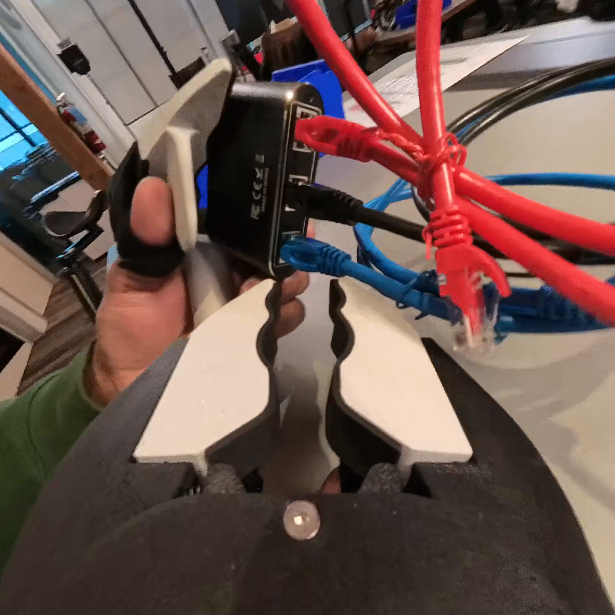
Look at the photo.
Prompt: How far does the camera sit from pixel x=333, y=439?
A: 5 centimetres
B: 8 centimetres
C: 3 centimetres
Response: B

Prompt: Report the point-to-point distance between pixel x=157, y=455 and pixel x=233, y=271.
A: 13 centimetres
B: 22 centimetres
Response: A

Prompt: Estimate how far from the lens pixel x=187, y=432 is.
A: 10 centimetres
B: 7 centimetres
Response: B

